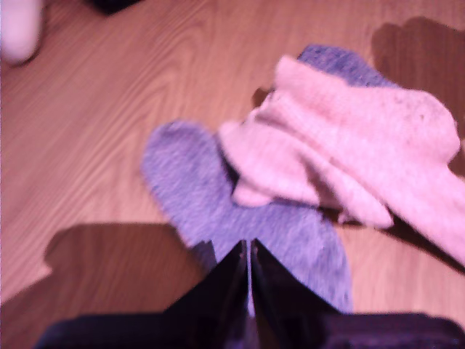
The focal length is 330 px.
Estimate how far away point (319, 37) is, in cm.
35.2
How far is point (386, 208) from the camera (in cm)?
22.0
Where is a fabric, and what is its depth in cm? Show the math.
Position in the image: (189, 178)
Edge pixels: (145, 151), (352, 299)
Size in pixels = √((352 - 145)² + (299 - 151)²) = 254 px
Actual size ≈ 17.3 cm
Distance from the camera = focal length · actual size / size in pixels = 330 · 17.3 / 254 = 22.5 cm
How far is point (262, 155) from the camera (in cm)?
20.4
